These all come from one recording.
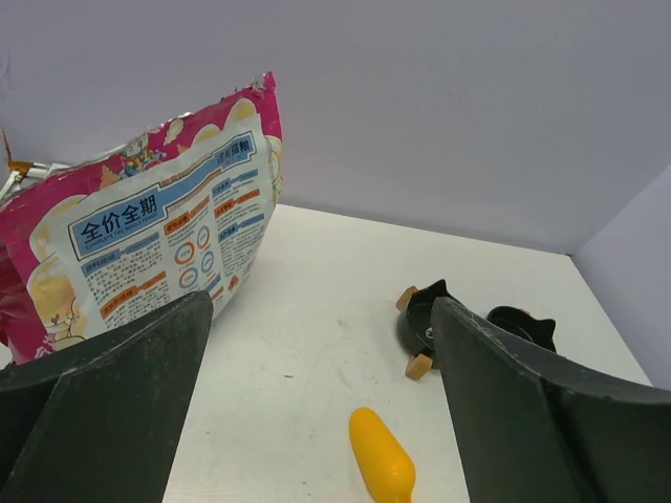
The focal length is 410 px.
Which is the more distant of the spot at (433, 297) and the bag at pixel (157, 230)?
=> the spot at (433, 297)
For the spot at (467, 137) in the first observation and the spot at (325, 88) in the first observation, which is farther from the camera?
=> the spot at (467, 137) in the first observation
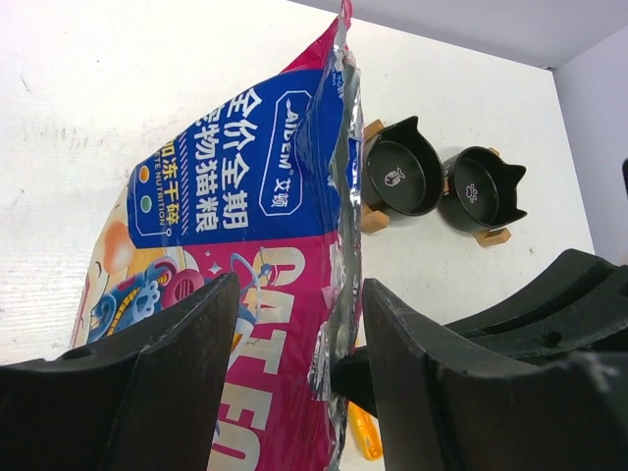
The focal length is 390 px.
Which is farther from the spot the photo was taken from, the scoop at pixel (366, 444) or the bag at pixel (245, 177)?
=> the scoop
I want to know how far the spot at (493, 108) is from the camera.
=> 27.4 in
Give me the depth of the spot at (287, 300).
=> 6.8 in
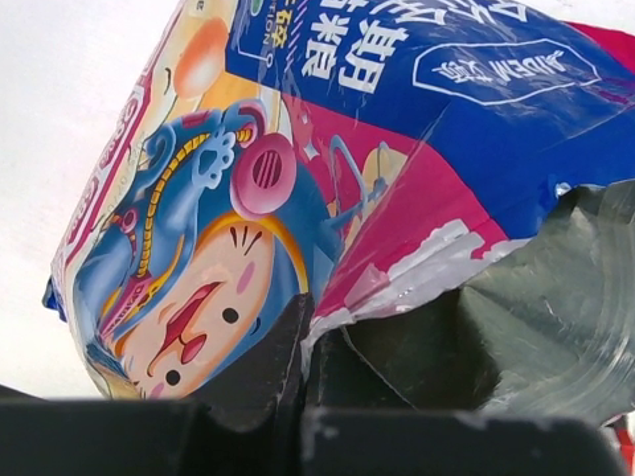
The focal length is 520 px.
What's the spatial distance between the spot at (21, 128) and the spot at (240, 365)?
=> 15.1 in
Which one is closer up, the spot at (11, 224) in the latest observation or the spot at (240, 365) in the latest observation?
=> the spot at (240, 365) in the latest observation
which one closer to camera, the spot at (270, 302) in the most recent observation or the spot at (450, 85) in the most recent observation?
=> the spot at (450, 85) in the most recent observation
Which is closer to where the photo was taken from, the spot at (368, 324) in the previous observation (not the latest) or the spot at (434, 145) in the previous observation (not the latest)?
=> the spot at (368, 324) in the previous observation (not the latest)
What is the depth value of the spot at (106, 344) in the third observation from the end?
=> 3.7 in
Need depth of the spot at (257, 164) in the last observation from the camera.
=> 6.6 in
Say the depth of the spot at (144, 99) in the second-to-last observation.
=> 17.4 in
